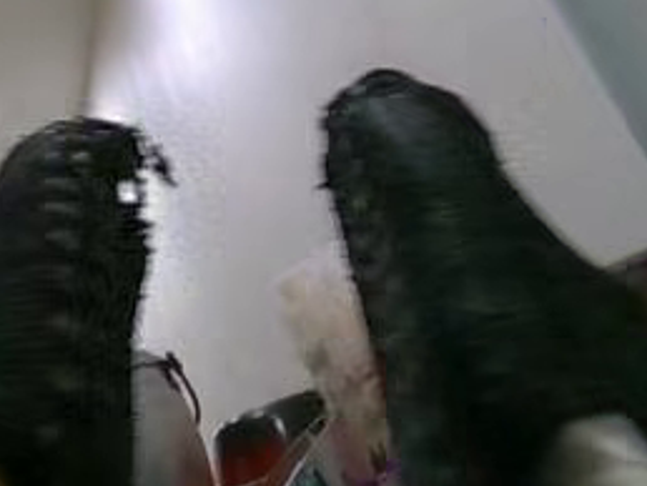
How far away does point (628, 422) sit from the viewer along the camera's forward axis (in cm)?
8.0

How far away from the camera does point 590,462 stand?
0.258 feet

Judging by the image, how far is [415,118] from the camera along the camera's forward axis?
9.0 centimetres

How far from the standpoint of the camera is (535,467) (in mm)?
80
